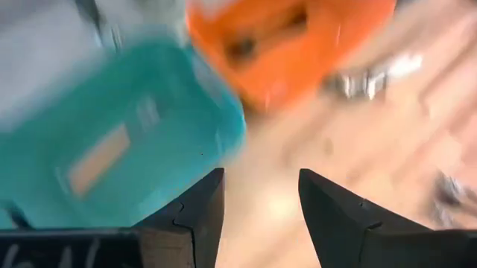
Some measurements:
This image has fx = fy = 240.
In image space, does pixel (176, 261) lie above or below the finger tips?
In the 2D image, pixel (176, 261) is below the finger tips.
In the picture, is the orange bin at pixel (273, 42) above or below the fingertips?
In the picture, the orange bin at pixel (273, 42) is above the fingertips.
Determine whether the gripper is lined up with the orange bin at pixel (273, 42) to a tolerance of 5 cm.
nope
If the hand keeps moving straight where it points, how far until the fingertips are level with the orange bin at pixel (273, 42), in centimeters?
The fingertips would draw level with the orange bin at pixel (273, 42) after a forward move of 36.6 cm.
